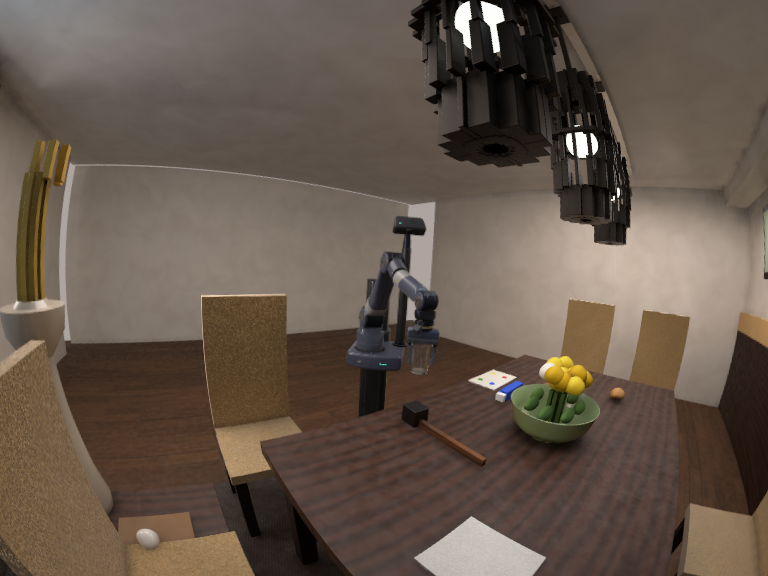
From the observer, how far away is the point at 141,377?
2.385 meters

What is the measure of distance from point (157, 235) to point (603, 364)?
18.611 feet

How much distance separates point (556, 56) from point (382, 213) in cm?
500.7

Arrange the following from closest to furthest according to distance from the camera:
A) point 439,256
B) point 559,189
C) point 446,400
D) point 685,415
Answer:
point 559,189 < point 446,400 < point 685,415 < point 439,256

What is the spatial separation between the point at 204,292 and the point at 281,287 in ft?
4.412

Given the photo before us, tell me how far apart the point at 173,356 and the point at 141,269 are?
4.771ft

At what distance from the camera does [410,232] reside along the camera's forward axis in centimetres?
152.5

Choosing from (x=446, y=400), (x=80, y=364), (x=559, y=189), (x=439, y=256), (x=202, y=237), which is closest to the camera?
(x=559, y=189)

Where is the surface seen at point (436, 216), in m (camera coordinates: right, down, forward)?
(1.039, -1.415, 5.633)

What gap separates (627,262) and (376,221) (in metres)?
4.633

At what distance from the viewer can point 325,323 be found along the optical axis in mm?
5475

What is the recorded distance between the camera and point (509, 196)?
4348mm

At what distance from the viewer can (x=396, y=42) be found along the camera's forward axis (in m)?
1.283

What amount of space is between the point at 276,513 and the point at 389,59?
2.748 metres

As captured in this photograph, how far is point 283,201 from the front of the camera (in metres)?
4.687

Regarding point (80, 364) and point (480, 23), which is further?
point (80, 364)

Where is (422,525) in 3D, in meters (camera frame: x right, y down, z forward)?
(0.094, 0.578, 0.547)

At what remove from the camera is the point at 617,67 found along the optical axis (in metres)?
0.987

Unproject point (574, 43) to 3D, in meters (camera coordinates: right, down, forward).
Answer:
(1.005, -1.290, 0.926)

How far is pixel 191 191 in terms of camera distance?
3694mm

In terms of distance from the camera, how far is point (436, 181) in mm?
4299

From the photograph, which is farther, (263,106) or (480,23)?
(263,106)

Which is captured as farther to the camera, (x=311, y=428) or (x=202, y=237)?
(x=202, y=237)
